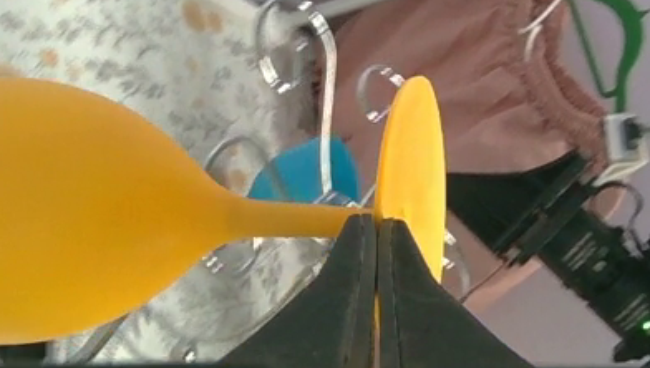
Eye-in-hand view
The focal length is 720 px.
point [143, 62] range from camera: 764 mm
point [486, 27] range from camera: 832 mm
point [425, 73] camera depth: 882 mm
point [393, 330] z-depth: 88 mm
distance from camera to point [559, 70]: 762 mm
